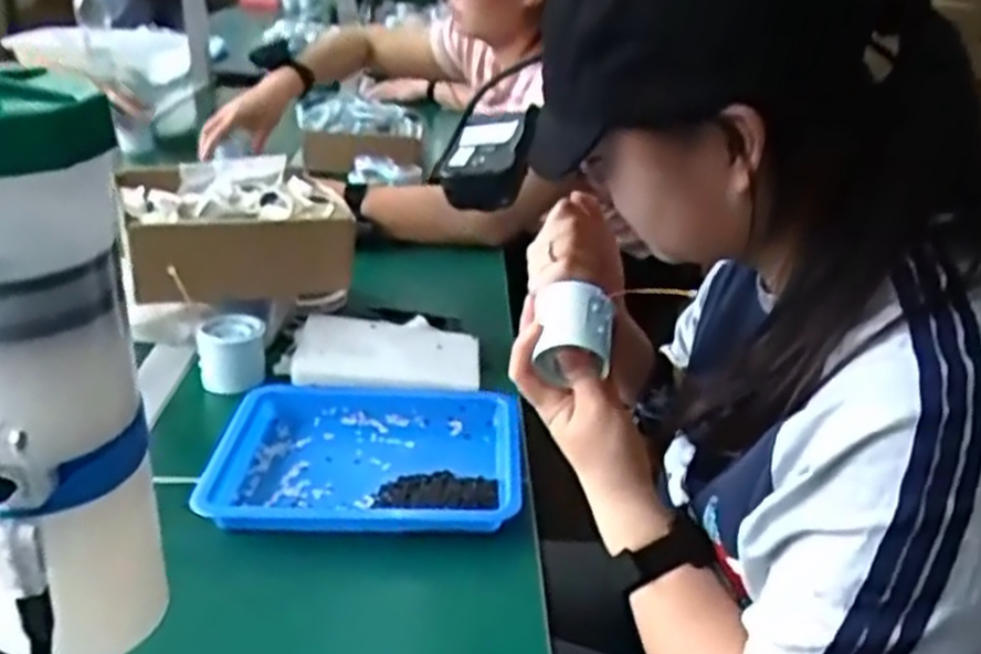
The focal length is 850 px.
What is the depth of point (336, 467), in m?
0.634
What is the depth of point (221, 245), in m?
0.782
